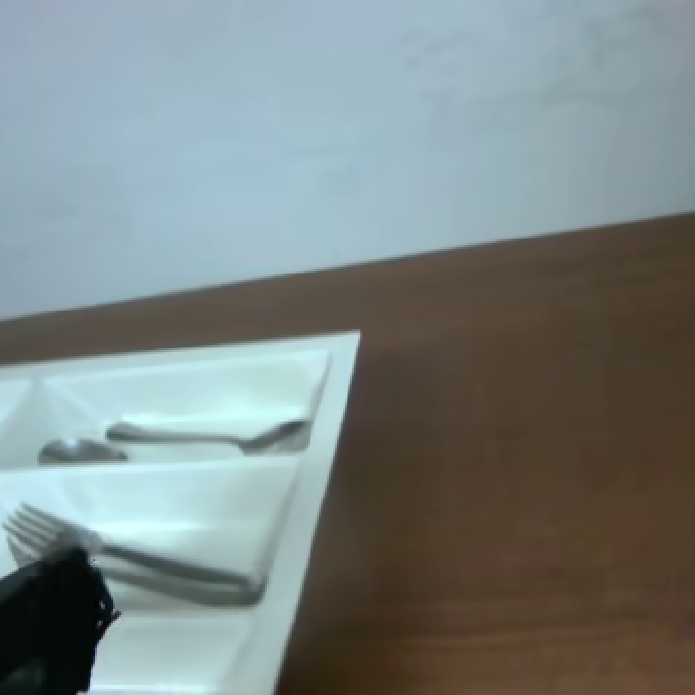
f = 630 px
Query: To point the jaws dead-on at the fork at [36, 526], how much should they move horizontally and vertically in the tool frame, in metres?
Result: Move the gripper 0.26 metres left and 0.22 metres down.
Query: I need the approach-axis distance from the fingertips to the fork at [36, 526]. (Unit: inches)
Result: Roughly 11 inches.
